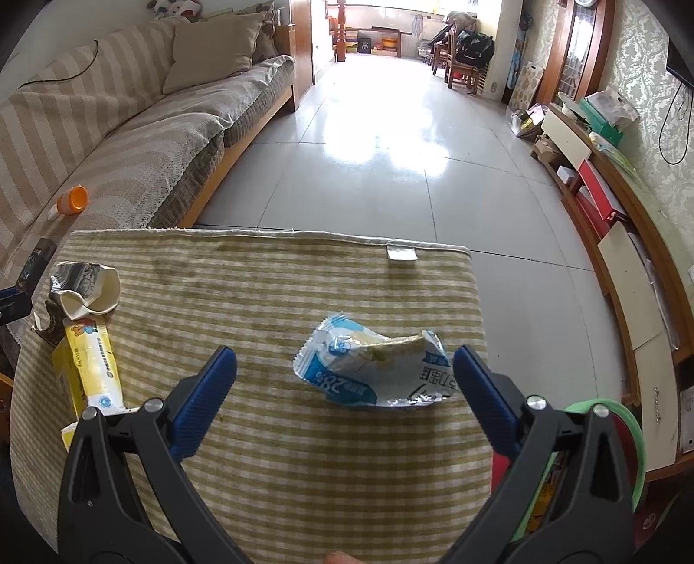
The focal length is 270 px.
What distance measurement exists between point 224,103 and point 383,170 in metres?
0.688

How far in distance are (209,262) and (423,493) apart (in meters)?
0.244

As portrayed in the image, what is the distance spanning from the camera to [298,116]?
4.593 ft

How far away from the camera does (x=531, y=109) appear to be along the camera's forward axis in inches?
54.57

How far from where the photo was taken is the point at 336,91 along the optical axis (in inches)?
67.52

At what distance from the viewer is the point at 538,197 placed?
1.032 metres

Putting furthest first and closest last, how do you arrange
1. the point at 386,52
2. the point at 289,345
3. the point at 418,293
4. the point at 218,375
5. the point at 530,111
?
the point at 386,52
the point at 530,111
the point at 418,293
the point at 289,345
the point at 218,375

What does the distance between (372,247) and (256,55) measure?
1381 millimetres

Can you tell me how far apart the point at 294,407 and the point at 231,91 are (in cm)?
102.7

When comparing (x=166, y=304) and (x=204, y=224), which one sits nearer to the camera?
(x=166, y=304)

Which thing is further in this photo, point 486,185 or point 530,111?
point 530,111

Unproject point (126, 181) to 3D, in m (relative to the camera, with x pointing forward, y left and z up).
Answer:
(0.411, 0.479, 0.199)

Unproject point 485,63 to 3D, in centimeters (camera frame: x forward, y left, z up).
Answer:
(168.2, -133.1, 199.0)

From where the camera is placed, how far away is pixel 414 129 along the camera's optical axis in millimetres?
1325

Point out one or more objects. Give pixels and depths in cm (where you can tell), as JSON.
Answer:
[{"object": "crumpled blue-and-white wrapper", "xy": [377, 368], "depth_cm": 13.7}, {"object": "cloth", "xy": [260, 434], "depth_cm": 14.1}, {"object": "low cabinet", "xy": [629, 269]}, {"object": "cup", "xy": [86, 290]}]

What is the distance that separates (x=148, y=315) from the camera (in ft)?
0.602

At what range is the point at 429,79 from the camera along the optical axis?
2170 mm

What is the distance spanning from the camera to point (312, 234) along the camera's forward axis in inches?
9.11
